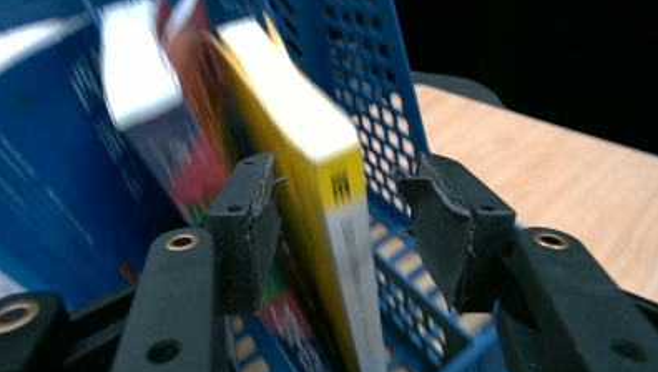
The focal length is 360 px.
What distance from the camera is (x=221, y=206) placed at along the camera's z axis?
0.078m

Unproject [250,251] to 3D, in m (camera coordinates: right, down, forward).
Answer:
(-0.017, 0.014, 0.077)

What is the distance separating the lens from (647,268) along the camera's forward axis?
293mm

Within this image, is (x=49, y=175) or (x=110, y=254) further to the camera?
(x=110, y=254)

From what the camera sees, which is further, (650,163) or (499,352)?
(650,163)

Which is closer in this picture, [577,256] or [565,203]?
[577,256]

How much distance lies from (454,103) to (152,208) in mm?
432

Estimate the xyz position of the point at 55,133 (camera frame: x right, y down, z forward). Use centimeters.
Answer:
(-12.5, -2.4, 16.1)

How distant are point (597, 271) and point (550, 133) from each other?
447mm

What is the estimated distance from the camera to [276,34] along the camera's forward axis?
0.206 m

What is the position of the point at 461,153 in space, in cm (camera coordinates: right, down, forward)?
(15.9, -3.9, 43.7)

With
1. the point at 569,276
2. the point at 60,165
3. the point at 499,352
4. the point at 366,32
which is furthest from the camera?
the point at 366,32

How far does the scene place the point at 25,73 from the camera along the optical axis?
152 mm

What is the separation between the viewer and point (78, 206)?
15.8 centimetres

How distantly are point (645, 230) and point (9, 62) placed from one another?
1.494 ft

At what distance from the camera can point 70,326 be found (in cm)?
6.0

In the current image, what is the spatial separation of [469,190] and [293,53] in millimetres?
277

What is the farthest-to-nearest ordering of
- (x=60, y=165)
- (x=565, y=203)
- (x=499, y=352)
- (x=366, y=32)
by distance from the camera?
(x=565, y=203), (x=366, y=32), (x=499, y=352), (x=60, y=165)

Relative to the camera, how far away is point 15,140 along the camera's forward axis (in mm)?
131

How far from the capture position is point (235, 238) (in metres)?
0.076

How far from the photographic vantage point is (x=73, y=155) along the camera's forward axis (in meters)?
0.170

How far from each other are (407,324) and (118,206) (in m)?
0.200

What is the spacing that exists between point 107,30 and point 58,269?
100mm
